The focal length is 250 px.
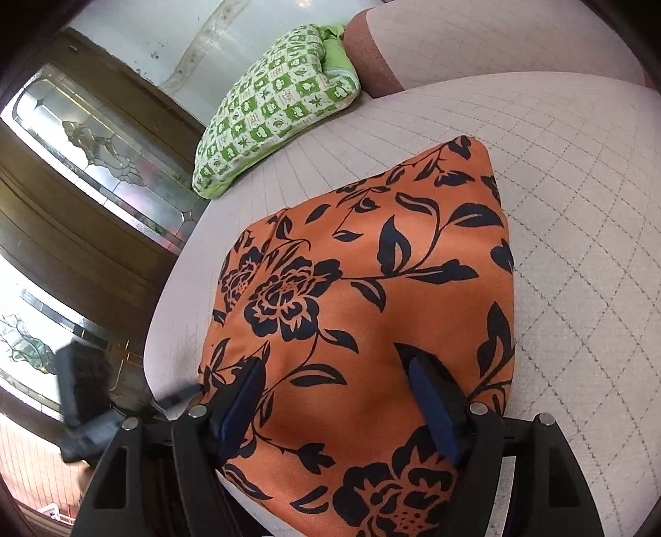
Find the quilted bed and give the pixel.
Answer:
[578, 215]

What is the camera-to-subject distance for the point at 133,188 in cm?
76.0

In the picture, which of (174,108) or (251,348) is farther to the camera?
(174,108)

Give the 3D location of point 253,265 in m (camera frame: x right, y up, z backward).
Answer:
(-0.076, 0.024, -0.229)

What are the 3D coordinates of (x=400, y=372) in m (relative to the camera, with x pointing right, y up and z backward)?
(0.031, -0.039, -0.114)

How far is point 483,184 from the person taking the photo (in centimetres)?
13.8

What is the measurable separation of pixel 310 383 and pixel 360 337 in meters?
0.04

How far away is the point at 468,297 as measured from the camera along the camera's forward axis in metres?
0.11

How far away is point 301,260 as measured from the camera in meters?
0.19

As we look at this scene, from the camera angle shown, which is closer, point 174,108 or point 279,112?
point 279,112

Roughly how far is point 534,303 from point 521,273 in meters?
0.02

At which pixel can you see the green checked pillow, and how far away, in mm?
[281, 108], 419 mm

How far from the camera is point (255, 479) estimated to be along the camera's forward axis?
0.368 feet

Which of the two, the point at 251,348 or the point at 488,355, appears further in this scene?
the point at 251,348

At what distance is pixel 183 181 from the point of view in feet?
3.09

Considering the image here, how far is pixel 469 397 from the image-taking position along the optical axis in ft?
0.30

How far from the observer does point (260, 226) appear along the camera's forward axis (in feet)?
0.83

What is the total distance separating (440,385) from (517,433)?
0.124 ft

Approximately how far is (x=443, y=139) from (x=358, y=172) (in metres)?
0.12
